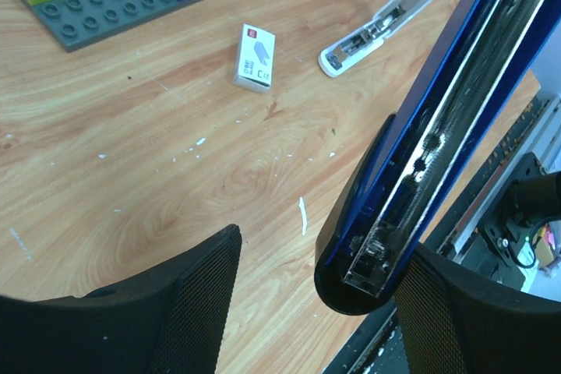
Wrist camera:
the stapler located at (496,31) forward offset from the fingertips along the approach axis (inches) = 0.3
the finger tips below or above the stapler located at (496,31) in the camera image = below
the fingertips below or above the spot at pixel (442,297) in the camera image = above
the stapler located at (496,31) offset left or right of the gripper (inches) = right: 1.9
